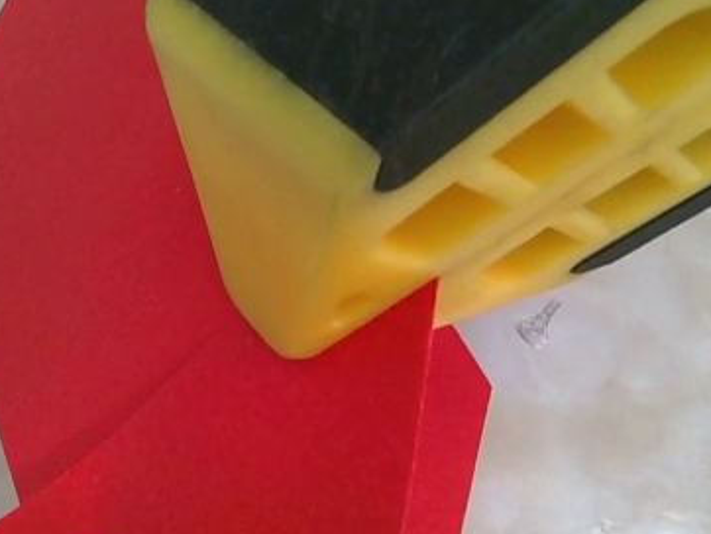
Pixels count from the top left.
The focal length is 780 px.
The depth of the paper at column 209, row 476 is 10 centimetres.
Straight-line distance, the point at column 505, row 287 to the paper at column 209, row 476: 4 centimetres.
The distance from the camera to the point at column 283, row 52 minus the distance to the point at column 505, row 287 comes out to -3 centimetres.
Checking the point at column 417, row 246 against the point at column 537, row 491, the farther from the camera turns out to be the point at column 537, row 491.
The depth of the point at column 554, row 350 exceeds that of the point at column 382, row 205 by 12 centimetres.
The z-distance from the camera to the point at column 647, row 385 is 18 centimetres.
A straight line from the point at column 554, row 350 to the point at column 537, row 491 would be 3 centimetres long.
